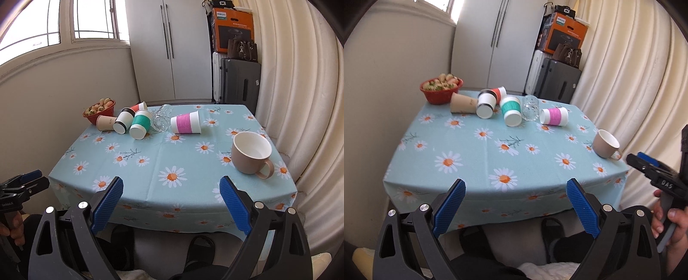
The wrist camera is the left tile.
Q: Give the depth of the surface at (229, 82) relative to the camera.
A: 106.4 centimeters
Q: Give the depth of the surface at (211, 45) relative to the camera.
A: 123.3 centimeters
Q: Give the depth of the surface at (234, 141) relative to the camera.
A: 27.3 centimeters
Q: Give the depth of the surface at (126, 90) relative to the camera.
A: 146.9 centimeters
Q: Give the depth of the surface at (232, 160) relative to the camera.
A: 29.5 centimeters
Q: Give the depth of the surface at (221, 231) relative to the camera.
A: 49.9 centimeters
